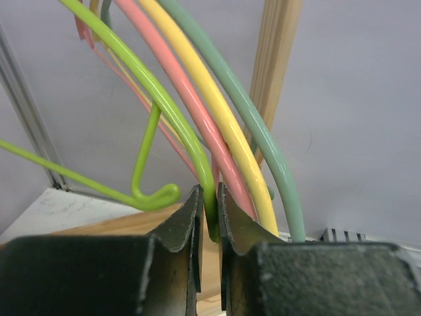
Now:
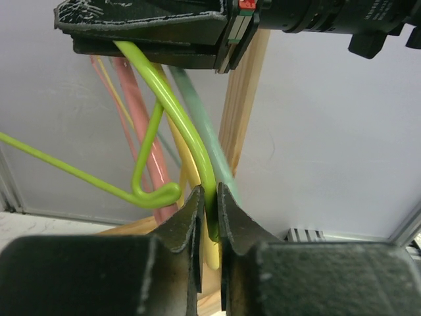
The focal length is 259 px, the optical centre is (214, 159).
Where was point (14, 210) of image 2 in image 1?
[60, 186]
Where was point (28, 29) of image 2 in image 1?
[62, 15]
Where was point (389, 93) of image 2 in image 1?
out of view
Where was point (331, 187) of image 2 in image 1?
[378, 188]
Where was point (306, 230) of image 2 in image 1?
[345, 232]
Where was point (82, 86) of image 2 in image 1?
[112, 71]
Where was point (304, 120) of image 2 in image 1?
[349, 109]
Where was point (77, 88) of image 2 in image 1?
[108, 73]
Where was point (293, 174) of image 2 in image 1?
[333, 170]
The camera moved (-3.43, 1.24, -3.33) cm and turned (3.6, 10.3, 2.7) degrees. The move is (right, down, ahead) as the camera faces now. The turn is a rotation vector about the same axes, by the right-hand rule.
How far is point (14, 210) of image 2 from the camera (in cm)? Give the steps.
In image 1: (60, 186)
Lens distortion: small
Without the rotation = (60, 186) rotated by (-3.6, -10.3, -2.7) degrees = (-11, 217)
Parallax in x = -11 − 14 = -25 px
Pixels from centre = -11 − 214 = -225 px
Depth = (focal length × move right − pixels from centre × move ahead) ÷ parallax = (259 × (-3.43) − (-225) × (-3.33)) ÷ (-25) = (-888.37 − 749.25) ÷ (-25) = -1637.62 ÷ (-25) = 65.5 cm
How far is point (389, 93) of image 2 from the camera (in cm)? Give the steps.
In image 1: out of view, so can't triangulate
Depth ≈ 47.6 cm
